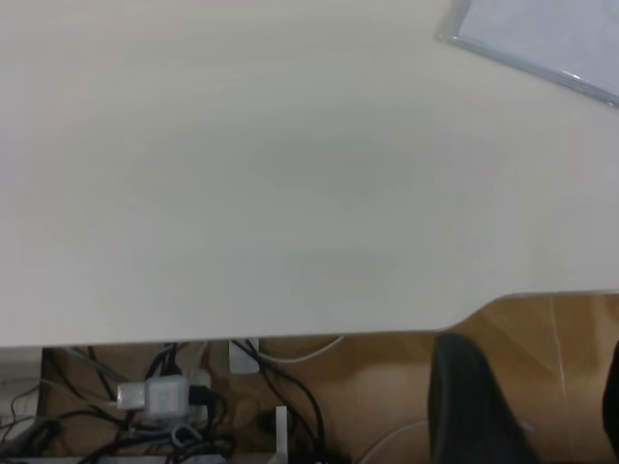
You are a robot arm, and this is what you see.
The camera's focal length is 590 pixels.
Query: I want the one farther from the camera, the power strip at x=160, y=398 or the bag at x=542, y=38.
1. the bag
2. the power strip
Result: 2.
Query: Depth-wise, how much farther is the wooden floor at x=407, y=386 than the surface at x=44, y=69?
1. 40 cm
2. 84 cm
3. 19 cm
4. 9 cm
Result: 2.
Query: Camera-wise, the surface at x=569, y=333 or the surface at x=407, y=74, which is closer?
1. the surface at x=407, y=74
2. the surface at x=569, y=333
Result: 1.
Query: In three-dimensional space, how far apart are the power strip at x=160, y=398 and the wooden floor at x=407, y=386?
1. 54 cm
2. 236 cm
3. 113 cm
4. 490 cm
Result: 1.
